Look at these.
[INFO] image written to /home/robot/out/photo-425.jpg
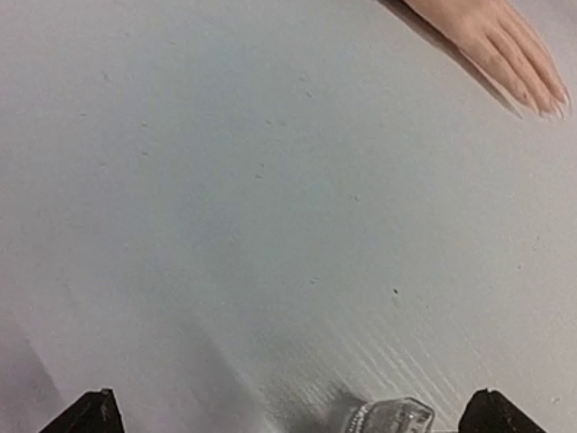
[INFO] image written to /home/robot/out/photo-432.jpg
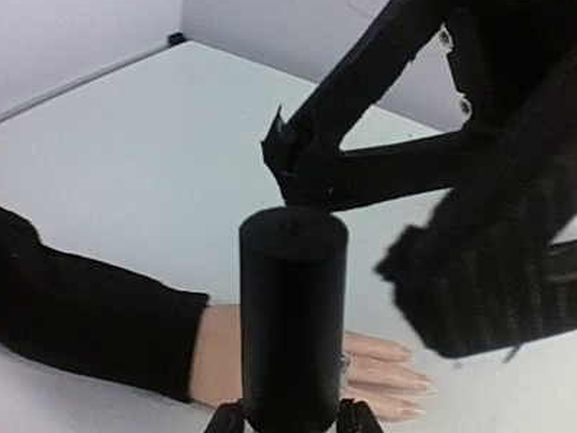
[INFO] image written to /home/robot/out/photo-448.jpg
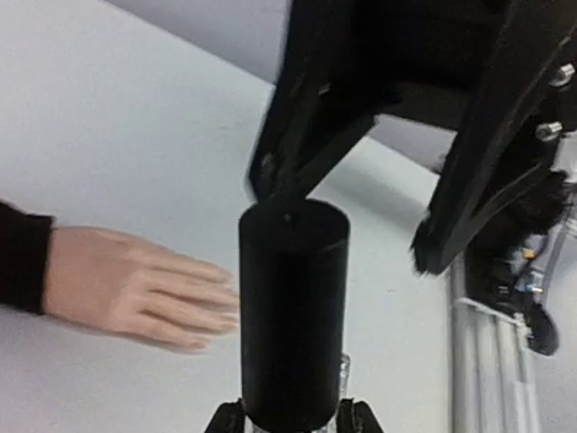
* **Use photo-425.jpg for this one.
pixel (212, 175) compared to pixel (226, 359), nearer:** pixel (226, 359)
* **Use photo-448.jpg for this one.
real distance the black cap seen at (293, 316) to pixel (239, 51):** 26.8 in
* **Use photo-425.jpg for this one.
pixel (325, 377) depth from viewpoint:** 6.9 in
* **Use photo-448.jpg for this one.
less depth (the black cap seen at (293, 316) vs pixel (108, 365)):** the black cap seen at (293, 316)
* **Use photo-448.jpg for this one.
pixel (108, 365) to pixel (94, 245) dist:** 3.2 in
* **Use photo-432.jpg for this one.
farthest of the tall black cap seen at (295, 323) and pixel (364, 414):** pixel (364, 414)
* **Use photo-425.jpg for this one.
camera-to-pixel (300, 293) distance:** 7.3 in
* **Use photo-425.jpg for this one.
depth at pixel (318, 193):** 8.1 in
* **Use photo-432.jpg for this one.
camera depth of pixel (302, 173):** 3.9 in
